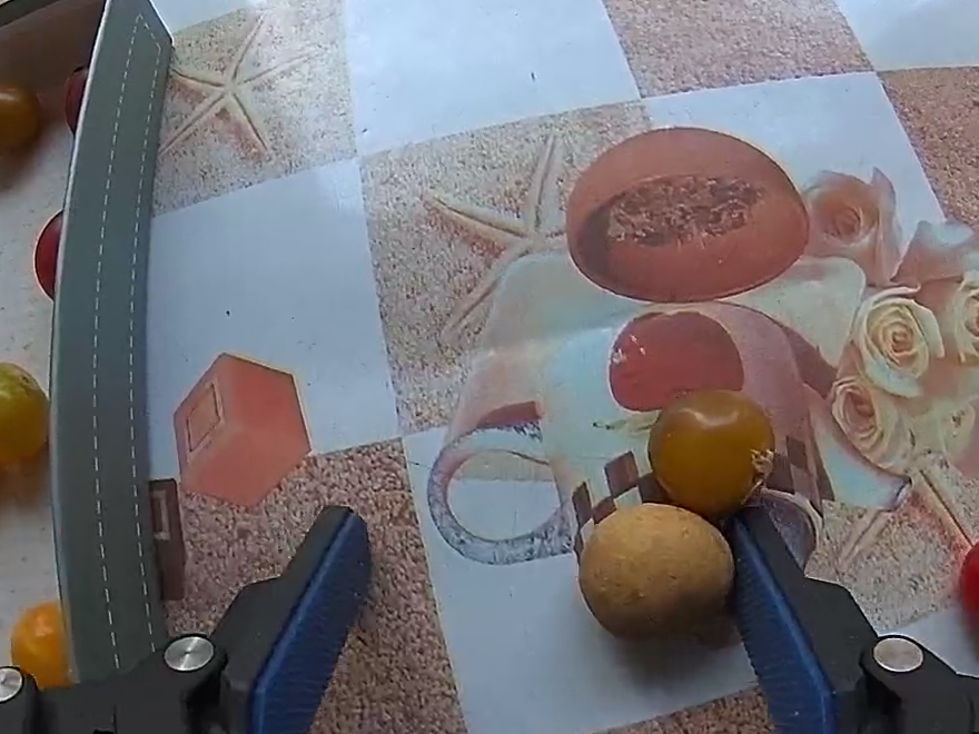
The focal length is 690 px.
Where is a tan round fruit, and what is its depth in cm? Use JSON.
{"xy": [656, 571], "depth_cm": 10.4}
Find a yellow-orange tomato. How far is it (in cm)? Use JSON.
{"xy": [38, 636], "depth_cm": 9.5}
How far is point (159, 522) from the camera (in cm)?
12.4
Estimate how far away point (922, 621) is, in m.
0.12
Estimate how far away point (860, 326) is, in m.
0.14
